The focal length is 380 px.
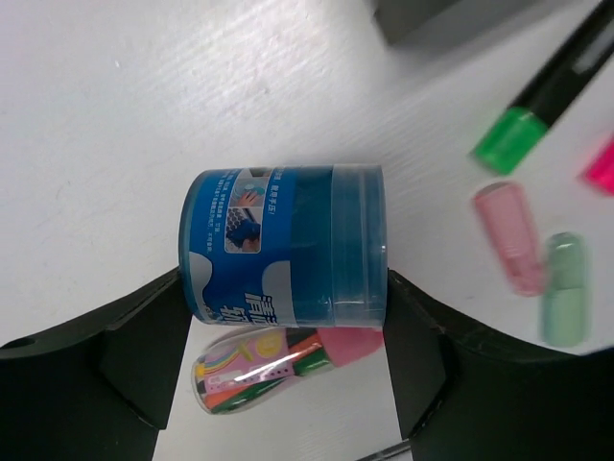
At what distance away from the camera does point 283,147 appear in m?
0.237

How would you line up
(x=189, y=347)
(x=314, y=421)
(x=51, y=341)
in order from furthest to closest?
(x=314, y=421) > (x=189, y=347) > (x=51, y=341)

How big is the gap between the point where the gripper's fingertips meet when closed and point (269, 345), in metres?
0.114

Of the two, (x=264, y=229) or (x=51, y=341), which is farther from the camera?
(x=264, y=229)

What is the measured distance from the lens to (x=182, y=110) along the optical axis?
0.757 ft

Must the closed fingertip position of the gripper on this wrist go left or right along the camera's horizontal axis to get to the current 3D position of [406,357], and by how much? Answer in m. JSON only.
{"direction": "right", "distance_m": 0.036}

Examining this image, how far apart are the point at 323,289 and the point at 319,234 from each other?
0.059 ft

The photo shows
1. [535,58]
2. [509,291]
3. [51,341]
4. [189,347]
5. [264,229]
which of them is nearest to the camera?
[51,341]

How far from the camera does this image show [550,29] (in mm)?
211

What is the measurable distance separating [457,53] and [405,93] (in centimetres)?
3.6

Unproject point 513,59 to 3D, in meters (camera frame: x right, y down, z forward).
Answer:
(0.125, -0.102, 0.217)

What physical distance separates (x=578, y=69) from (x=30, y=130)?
1.072ft

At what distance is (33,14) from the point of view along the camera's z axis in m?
0.215

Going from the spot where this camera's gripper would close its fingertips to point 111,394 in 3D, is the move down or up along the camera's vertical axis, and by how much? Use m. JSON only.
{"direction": "down", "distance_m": 0.019}

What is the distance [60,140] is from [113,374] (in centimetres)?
21.0

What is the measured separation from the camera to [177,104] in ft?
0.753

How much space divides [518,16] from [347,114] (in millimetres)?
108

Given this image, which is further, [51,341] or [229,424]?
[229,424]

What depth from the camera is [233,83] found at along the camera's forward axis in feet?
0.737

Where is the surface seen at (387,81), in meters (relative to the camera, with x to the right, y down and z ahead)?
(0.052, -0.091, 0.222)

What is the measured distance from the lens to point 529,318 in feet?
0.897

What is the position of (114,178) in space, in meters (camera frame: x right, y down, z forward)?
(-0.121, -0.037, 0.246)

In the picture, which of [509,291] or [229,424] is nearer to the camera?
[509,291]

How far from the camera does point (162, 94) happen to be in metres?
0.228

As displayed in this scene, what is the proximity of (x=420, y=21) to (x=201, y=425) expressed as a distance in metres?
0.336

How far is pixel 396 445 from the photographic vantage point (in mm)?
318

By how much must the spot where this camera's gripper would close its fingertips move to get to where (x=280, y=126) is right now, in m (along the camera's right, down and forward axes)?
(-0.006, -0.083, 0.083)
